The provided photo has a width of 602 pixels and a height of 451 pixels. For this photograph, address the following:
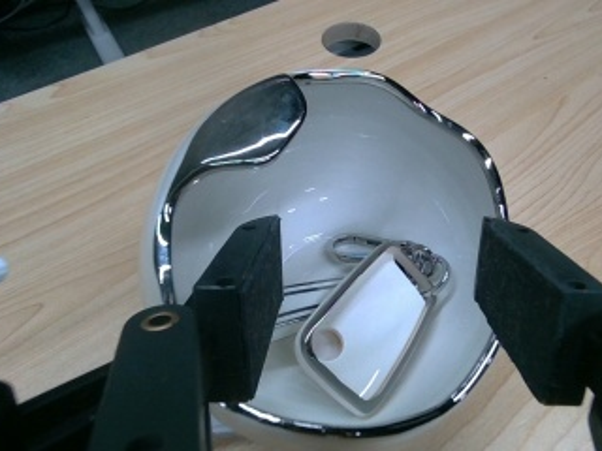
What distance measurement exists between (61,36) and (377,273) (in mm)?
1637

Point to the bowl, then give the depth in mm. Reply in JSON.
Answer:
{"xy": [222, 149], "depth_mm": 118}

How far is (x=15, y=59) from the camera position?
137.0 centimetres

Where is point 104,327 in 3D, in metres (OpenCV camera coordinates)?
(-0.099, 0.052, 0.216)

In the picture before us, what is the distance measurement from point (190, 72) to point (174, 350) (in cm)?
29.7

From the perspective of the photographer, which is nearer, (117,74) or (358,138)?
(358,138)

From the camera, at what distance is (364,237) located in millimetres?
188

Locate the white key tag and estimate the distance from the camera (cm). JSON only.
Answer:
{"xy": [371, 326], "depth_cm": 16.2}

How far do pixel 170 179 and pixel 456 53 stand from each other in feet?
0.94

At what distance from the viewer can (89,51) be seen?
1377 millimetres

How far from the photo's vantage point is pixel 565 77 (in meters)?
0.30

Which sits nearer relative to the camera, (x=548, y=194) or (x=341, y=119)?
(x=341, y=119)

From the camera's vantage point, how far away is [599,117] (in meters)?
0.27

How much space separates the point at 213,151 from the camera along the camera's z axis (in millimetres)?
118

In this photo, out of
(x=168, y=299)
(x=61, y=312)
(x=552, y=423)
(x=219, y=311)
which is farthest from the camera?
(x=61, y=312)

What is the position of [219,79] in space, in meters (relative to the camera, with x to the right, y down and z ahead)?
(-0.061, -0.110, 0.313)

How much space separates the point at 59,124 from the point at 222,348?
0.28 metres

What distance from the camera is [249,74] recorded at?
12.42 inches

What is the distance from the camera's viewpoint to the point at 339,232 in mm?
188
